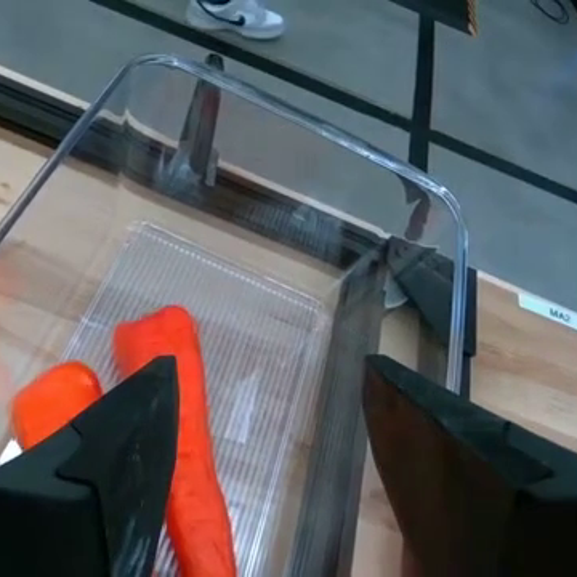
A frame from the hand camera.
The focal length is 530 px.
Prompt: How much should the claw move across and up or down to aim at the orange carrot at <64, 390>, in centimetres?
Response: left by 7.0, down by 4.9

Prompt: Along the line the hand is pointing, how far ahead of the fingertips does the orange carrot at <64, 390> lie, in centimetres?
Response: 7.7

